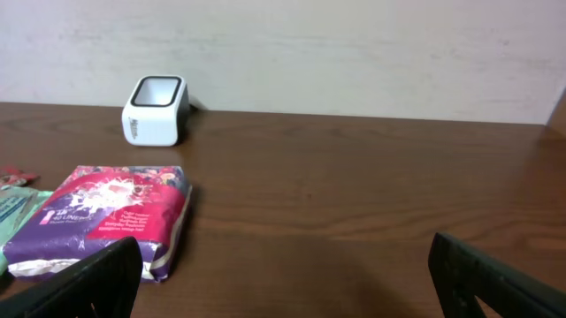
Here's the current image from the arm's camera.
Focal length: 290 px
Distance from the jaw tips to the teal packet at pixel x=22, y=200 along the approach axis (m)? Return JSON.
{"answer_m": 0.186}
Work out how far left or right the teal packet at pixel x=22, y=200 is from the claw. [m] Return JSON. Use signs: + is right.
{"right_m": -0.279}
